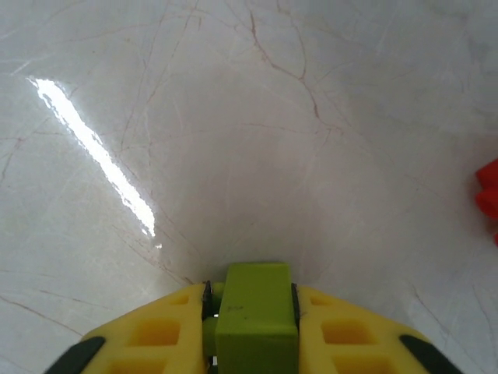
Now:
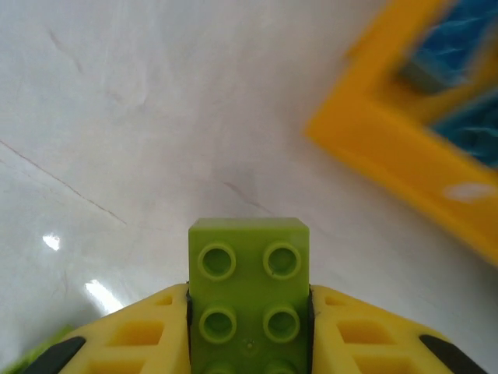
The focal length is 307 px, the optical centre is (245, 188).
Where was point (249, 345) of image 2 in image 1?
moved
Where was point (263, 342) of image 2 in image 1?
moved
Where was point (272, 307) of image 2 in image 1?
moved
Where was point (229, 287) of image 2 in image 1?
moved
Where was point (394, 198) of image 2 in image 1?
out of view
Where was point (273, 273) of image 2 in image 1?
moved
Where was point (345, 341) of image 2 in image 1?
on the gripper
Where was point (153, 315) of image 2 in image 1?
on the gripper
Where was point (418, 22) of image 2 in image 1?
out of view
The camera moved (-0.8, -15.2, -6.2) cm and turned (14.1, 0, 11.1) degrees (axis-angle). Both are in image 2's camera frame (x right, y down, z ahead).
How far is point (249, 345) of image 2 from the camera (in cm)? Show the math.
Same point in image 1: it moved, so can't triangulate
Depth ≈ 7.8 cm
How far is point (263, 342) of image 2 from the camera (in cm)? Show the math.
Same point in image 1: it moved, so can't triangulate
Depth ≈ 7.8 cm
